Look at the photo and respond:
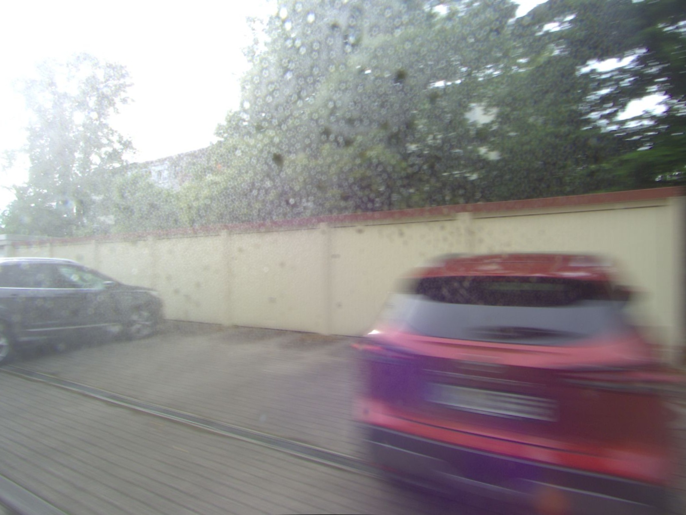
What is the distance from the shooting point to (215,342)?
8196mm

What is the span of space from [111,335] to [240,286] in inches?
118

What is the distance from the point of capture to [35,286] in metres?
7.03

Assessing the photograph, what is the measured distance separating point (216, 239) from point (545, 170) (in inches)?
397

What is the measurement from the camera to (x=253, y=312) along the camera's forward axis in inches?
385

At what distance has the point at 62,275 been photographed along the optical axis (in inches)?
293

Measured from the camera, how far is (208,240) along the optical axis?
34.7 feet

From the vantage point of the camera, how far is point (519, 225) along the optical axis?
6982 mm

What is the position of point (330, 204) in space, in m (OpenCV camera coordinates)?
(-0.38, -1.42, 11.93)

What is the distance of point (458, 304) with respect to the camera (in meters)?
2.54

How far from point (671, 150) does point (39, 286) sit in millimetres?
12251

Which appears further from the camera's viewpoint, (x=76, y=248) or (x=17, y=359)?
(x=76, y=248)

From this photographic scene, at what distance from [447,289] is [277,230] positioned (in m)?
7.22

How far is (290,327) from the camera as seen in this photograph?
921cm

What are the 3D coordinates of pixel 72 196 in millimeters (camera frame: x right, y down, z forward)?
(-21046, -4560, 31963)

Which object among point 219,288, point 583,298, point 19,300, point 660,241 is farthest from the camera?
point 219,288

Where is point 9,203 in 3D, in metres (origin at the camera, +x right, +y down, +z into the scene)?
(-25.96, -4.03, 31.73)

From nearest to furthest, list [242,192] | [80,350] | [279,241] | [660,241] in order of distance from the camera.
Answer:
[660,241], [80,350], [279,241], [242,192]

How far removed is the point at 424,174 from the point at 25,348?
15790 mm

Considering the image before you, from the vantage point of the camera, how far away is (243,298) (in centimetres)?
995

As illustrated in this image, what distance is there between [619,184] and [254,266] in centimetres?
918

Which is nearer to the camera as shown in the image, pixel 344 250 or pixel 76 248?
pixel 344 250

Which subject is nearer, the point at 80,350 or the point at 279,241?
the point at 80,350
